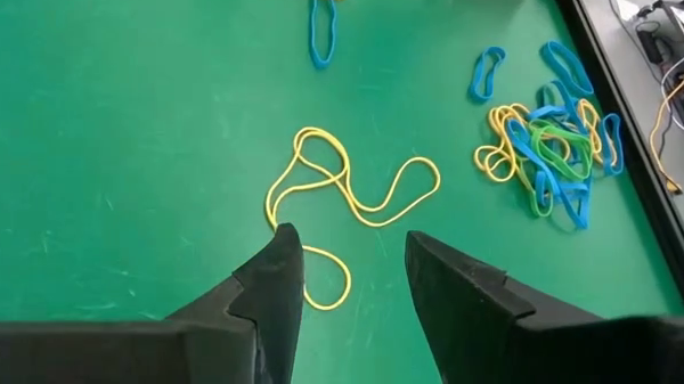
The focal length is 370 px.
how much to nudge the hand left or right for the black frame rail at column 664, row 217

In the left-right direction, the black frame rail at column 664, row 217 is displaced from the claw by 0.319 m right.

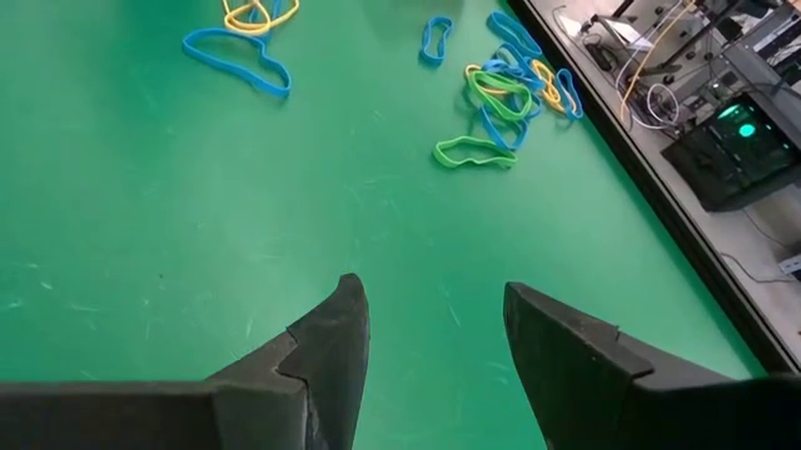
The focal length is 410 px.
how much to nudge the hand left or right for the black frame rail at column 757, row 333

In the left-right direction, the black frame rail at column 757, row 333 is displaced from the claw by 0.297 m right.

